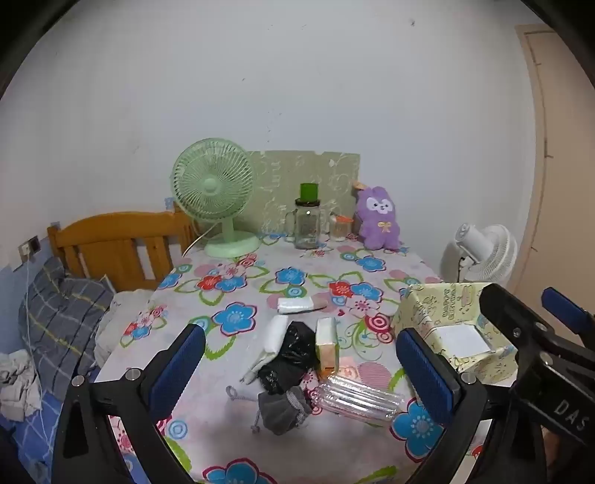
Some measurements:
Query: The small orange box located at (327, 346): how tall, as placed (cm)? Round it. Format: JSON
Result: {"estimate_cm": 8}
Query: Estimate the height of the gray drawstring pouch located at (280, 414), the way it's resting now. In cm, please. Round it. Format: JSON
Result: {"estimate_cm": 4}
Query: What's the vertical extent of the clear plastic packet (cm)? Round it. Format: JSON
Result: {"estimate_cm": 3}
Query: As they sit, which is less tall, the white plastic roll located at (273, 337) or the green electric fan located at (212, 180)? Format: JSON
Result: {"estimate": "white plastic roll"}
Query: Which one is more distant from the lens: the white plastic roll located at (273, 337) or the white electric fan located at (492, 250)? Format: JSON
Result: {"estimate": "white electric fan"}
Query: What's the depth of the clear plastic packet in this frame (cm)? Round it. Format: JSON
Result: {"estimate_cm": 24}
